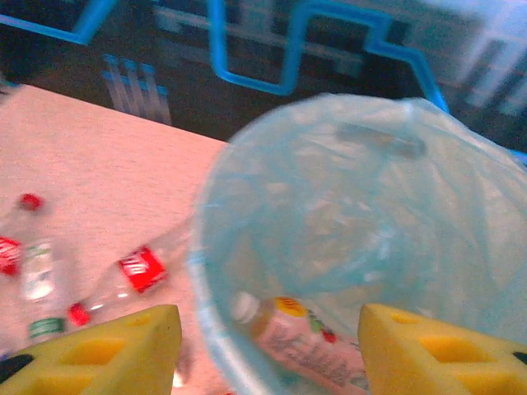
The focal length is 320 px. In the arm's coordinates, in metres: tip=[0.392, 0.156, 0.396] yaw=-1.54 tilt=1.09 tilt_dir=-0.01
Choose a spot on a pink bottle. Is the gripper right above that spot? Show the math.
Pink bottle: pixel (300, 338)
Where the gripper would land: (255, 368)
Error right in the image: about 0.058 m
Error up in the image: about 0.058 m
Image right, in the arm's axes = (cos(yaw), sin(yaw)) = (cos(-1.54), sin(-1.54)) = (0.031, -1.000)
Image up, in the arm's axes = (-sin(yaw), cos(yaw)) = (1.000, 0.031)
Move = error right * image right + error up * image up = 0.058 * (0.031, -1.000) + 0.058 * (1.000, 0.031) = (0.060, -0.056) m
Goal = tip + move = (0.392, 0.156) + (0.060, -0.056) = (0.452, 0.100) m
Length of the move = sqrt(0.060^2 + (-0.056)^2) = 0.082 m
Lined up (within 0.02 m)? 0.082 >= 0.02, so no
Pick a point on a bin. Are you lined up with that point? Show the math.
Bin: pixel (216, 206)
Where the gripper would land: (255, 368)
Error right in the image: about -0.030 m
Error up in the image: about 0.102 m
Image right, in the arm's axes = (cos(yaw), sin(yaw)) = (cos(-1.54), sin(-1.54)) = (0.031, -1.000)
Image up, in the arm's axes = (-sin(yaw), cos(yaw)) = (1.000, 0.031)
Move = error right * image right + error up * image up = -0.030 * (0.031, -1.000) + 0.102 * (1.000, 0.031) = (0.101, 0.033) m
Goal = tip + move = (0.392, 0.156) + (0.101, 0.033) = (0.493, 0.189) m
Length of the move = sqrt(0.101^2 + 0.033^2) = 0.106 m
Lined up (within 0.02 m)? 0.106 >= 0.02, so no
